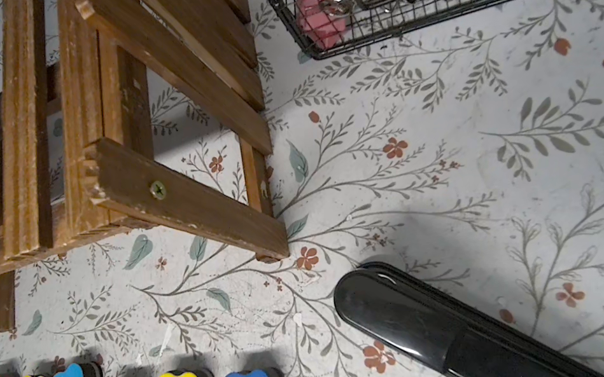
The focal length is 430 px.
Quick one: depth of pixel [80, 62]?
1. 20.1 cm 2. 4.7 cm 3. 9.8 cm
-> 1.
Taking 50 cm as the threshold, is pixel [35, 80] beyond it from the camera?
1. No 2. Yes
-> 1.
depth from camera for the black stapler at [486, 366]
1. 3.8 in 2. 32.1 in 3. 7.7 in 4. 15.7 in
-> 3.
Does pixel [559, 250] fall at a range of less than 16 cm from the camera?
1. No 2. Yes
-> 1.
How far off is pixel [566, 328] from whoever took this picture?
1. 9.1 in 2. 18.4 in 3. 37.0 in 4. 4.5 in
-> 1.
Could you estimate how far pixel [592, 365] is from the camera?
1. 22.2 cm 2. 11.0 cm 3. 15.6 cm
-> 1.
